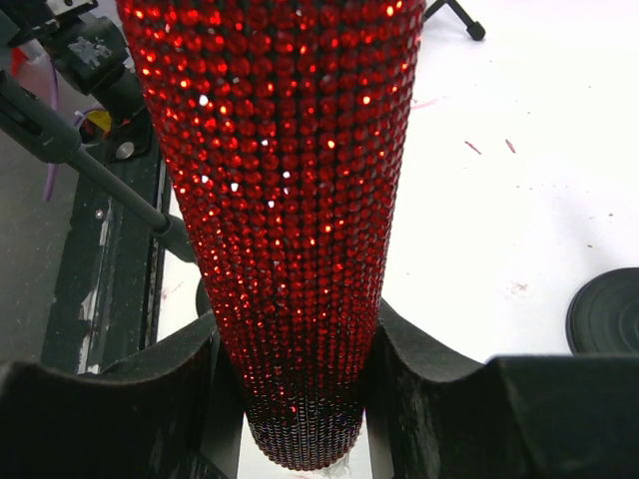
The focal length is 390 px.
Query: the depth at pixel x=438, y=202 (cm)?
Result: 39.5 centimeters
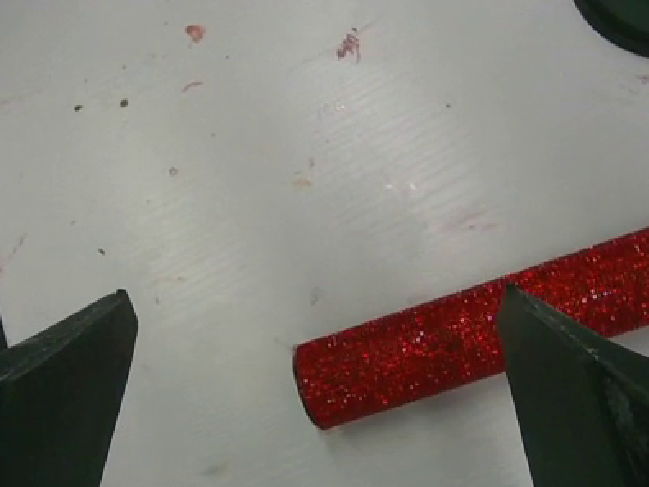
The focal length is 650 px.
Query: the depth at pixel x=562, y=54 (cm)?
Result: 32.4 centimeters
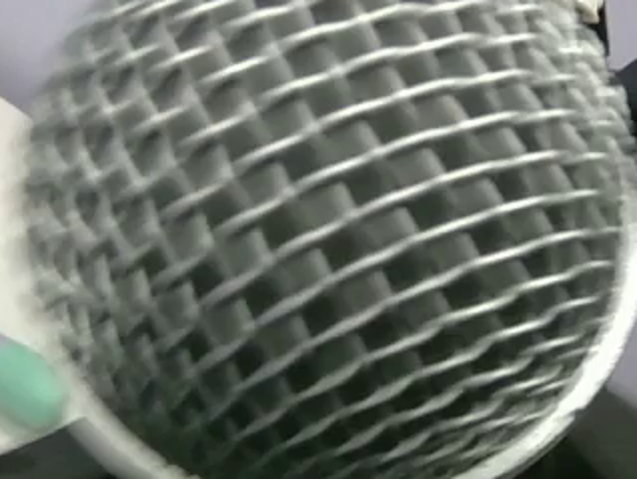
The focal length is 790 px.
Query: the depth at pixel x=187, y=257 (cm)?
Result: 7.6 centimeters
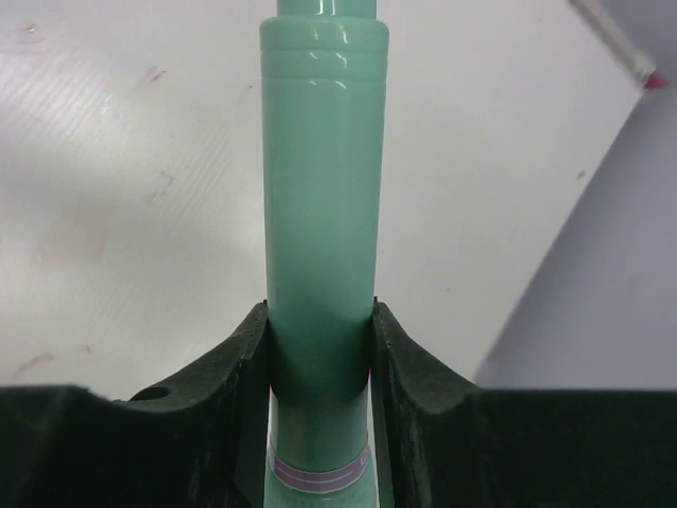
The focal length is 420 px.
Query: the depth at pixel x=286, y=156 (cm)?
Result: 10.2 centimeters
